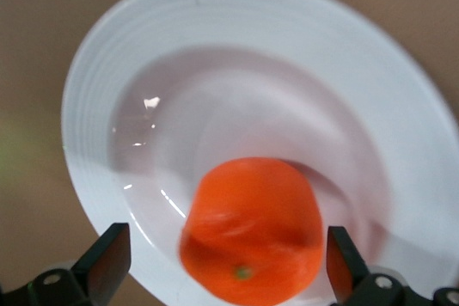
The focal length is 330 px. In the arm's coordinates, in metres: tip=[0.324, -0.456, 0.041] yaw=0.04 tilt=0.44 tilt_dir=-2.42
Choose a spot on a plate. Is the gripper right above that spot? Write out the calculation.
Plate: pixel (402, 106)
Going straight down, the gripper lands at: (229, 243)
Error right in the image ≈ 0.070 m
Error up in the image ≈ 0.073 m
Image right, in the arm's axes = (cos(yaw), sin(yaw)) = (cos(0.04), sin(0.04)) = (0.999, 0.040)
Image up, in the arm's axes = (-sin(yaw), cos(yaw)) = (-0.040, 0.999)
Move = error right * image right + error up * image up = 0.070 * (0.999, 0.040) + 0.073 * (-0.040, 0.999) = (0.067, 0.076) m
Target = tip + move = (0.324, -0.456) + (0.067, 0.076) = (0.391, -0.380) m
Distance to move = sqrt(0.067^2 + 0.076^2) = 0.101 m
Lined up (within 0.02 m)? 0.101 >= 0.02, so no
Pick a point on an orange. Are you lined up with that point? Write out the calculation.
Orange: pixel (252, 244)
Going straight down, the gripper lands at: (229, 243)
Error right in the image ≈ 0.018 m
Error up in the image ≈ 0.017 m
Image right, in the arm's axes = (cos(yaw), sin(yaw)) = (cos(0.04), sin(0.04)) = (0.999, 0.040)
Image up, in the arm's axes = (-sin(yaw), cos(yaw)) = (-0.040, 0.999)
Move = error right * image right + error up * image up = 0.018 * (0.999, 0.040) + 0.017 * (-0.040, 0.999) = (0.017, 0.018) m
Target = tip + move = (0.324, -0.456) + (0.017, 0.018) = (0.341, -0.438) m
Distance to move = sqrt(0.017^2 + 0.018^2) = 0.025 m
Lined up (within 0.02 m)? 0.025 >= 0.02, so no
